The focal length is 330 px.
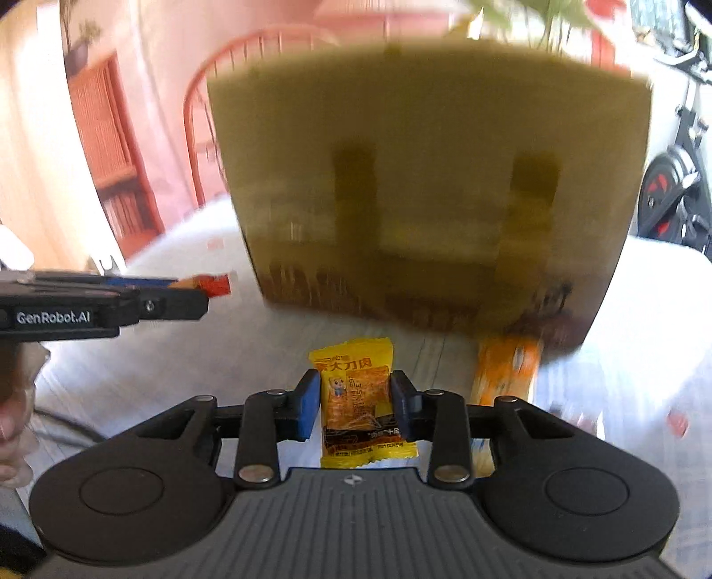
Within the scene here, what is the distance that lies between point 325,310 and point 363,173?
0.433 ft

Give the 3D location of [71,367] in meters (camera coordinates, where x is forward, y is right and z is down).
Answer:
(0.267, -0.318, 0.079)

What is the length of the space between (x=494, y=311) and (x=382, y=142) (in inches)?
5.41

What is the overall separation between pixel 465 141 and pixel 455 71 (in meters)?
0.04

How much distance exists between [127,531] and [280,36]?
2.059 ft

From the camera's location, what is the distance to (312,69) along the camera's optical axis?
0.16 meters

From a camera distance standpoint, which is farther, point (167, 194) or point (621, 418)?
point (167, 194)

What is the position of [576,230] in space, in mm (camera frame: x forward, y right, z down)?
(166, 136, -41)

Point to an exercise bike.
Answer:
(677,187)

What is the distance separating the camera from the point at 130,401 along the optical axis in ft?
0.76

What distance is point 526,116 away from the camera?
140 mm

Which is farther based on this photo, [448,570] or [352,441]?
[352,441]

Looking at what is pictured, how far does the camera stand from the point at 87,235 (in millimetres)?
883

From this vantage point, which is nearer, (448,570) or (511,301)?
(448,570)

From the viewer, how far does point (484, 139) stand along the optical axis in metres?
0.16

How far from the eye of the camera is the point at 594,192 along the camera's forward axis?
5.85 inches

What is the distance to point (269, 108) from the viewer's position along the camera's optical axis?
0.19m

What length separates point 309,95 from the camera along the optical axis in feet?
0.57
